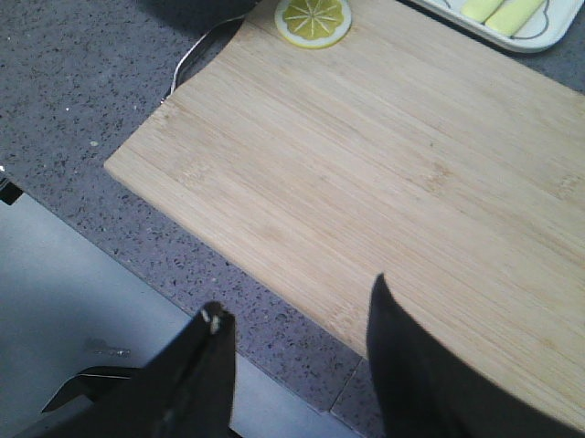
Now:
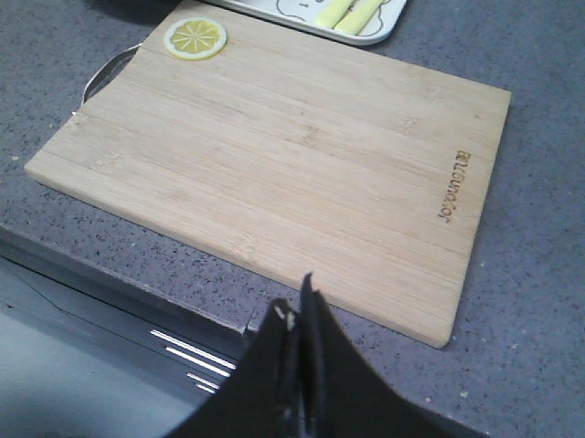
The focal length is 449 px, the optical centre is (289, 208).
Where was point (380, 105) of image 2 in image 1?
[533, 150]
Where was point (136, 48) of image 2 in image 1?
[241, 20]
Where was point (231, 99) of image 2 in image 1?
[347, 110]
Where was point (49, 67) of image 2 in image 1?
[139, 26]
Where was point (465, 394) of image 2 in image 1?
out of view
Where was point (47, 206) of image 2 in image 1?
[125, 212]
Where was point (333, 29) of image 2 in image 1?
[483, 25]
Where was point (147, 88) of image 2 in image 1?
[249, 79]
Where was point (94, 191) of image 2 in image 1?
[178, 210]
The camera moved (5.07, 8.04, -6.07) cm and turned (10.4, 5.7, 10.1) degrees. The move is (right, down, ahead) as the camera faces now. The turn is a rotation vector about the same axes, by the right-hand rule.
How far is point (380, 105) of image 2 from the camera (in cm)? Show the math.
In image 1: (533, 150)
Lens distortion: small
Without the rotation = (533, 150) rotated by (-10.4, -5.7, -10.1) degrees = (469, 197)
Disparity in y = 197 - 105 = 92 px
Pixels from centre = 197 - 208 = -11 px
Depth = (focal length × move down - pixels from centre × move ahead) / disparity = (449 × 8.04 - (-11) × (-6.07)) / 92 = (3609.96 - 66.77) / 92 = 3543.19 / 92 = 38.5 cm
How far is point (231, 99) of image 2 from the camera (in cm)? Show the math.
In image 1: (347, 110)
Lens distortion: small
Without the rotation = (347, 110) rotated by (-10.4, -5.7, -10.1) degrees = (291, 189)
Disparity in y = 189 - 99 = 90 px
Pixels from centre = 189 - 208 = -19 px
Depth = (focal length × move down - pixels from centre × move ahead) / disparity = (449 × 8.04 - (-19) × (-6.07)) / 90 = (3609.96 - 115.33) / 90 = 3494.63 / 90 = 38.8 cm
